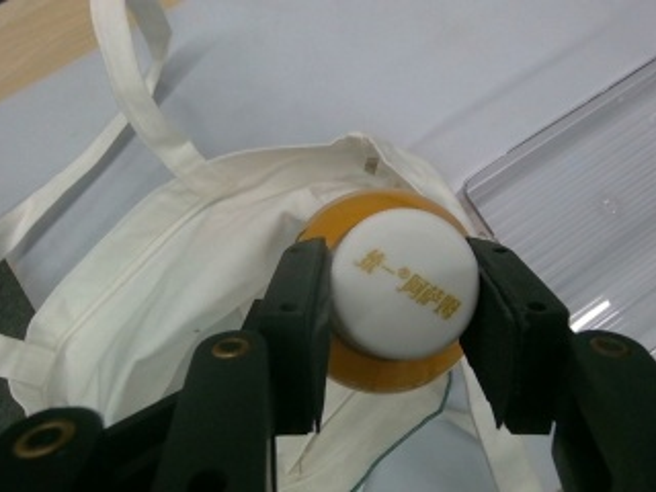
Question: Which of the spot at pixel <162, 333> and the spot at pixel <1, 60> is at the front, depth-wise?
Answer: the spot at pixel <162, 333>

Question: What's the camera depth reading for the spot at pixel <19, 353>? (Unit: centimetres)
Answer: 30 cm

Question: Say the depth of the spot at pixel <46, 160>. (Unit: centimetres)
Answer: 37 cm

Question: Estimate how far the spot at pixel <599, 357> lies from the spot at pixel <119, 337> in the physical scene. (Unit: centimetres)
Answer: 28 cm

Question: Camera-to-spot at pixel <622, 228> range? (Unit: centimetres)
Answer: 35 cm

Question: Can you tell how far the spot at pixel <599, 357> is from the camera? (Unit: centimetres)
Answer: 6 cm

